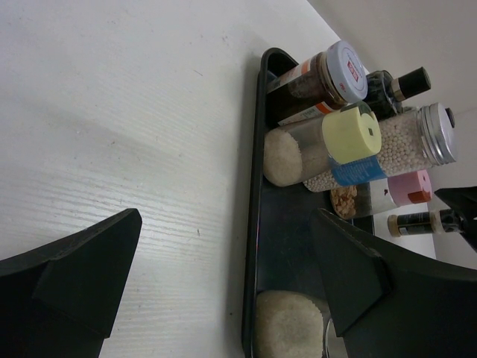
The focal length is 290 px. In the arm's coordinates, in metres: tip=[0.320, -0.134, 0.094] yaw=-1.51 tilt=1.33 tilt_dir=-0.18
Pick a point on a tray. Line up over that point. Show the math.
Tray: pixel (282, 260)
Where the gripper would land: (146, 235)
Gap right in the image ~ 0.150 m
Gap up in the image ~ -0.009 m
Image right, in the arm's axes = (cos(yaw), sin(yaw)) = (cos(-1.51), sin(-1.51)) = (0.061, -0.998)
Image up, in the arm's axes = (-sin(yaw), cos(yaw)) = (0.998, 0.061)
Move = gap right * image right + gap up * image up = 0.150 * (0.061, -0.998) + (-0.009) * (0.998, 0.061) = (0.000, -0.150) m
Target = tip + move = (0.320, -0.134) + (0.000, -0.150) = (0.320, -0.284) m
Length of the move = sqrt(0.000**2 + (-0.150)**2) = 0.150 m
Already lined up (within 0.02 m)? 0.150 >= 0.02, so no
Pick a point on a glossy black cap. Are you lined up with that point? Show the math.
Glossy black cap: pixel (414, 82)
Where the gripper would land: (146, 235)
Gap right in the image ~ 0.203 m
Gap up in the image ~ 0.159 m
Image right, in the arm's axes = (cos(yaw), sin(yaw)) = (cos(-1.51), sin(-1.51)) = (0.061, -0.998)
Image up, in the arm's axes = (-sin(yaw), cos(yaw)) = (0.998, 0.061)
Move = gap right * image right + gap up * image up = 0.203 * (0.061, -0.998) + 0.159 * (0.998, 0.061) = (0.171, -0.193) m
Target = tip + move = (0.320, -0.134) + (0.171, -0.193) = (0.491, -0.327) m
Length of the move = sqrt(0.171**2 + (-0.193)**2) = 0.258 m
Lined up (within 0.02 m)? 0.258 >= 0.02, so no
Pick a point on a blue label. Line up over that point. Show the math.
Blue label: pixel (363, 171)
Where the gripper would land: (146, 235)
Gap right in the image ~ 0.193 m
Gap up in the image ~ 0.078 m
Image right, in the arm's axes = (cos(yaw), sin(yaw)) = (cos(-1.51), sin(-1.51)) = (0.061, -0.998)
Image up, in the arm's axes = (-sin(yaw), cos(yaw)) = (0.998, 0.061)
Move = gap right * image right + gap up * image up = 0.193 * (0.061, -0.998) + 0.078 * (0.998, 0.061) = (0.090, -0.188) m
Target = tip + move = (0.320, -0.134) + (0.090, -0.188) = (0.410, -0.322) m
Length of the move = sqrt(0.090**2 + (-0.188)**2) = 0.208 m
Already lined up (within 0.02 m)? 0.208 >= 0.02, so no
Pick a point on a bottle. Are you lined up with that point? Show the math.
Bottle: pixel (388, 91)
Where the gripper would land: (146, 235)
Gap right in the image ~ 0.196 m
Gap up in the image ~ 0.157 m
Image right, in the arm's axes = (cos(yaw), sin(yaw)) = (cos(-1.51), sin(-1.51)) = (0.061, -0.998)
Image up, in the arm's axes = (-sin(yaw), cos(yaw)) = (0.998, 0.061)
Move = gap right * image right + gap up * image up = 0.196 * (0.061, -0.998) + 0.157 * (0.998, 0.061) = (0.169, -0.186) m
Target = tip + move = (0.320, -0.134) + (0.169, -0.186) = (0.489, -0.320) m
Length of the move = sqrt(0.169**2 + (-0.186)**2) = 0.251 m
Lined up (within 0.02 m)? 0.251 >= 0.02, so no
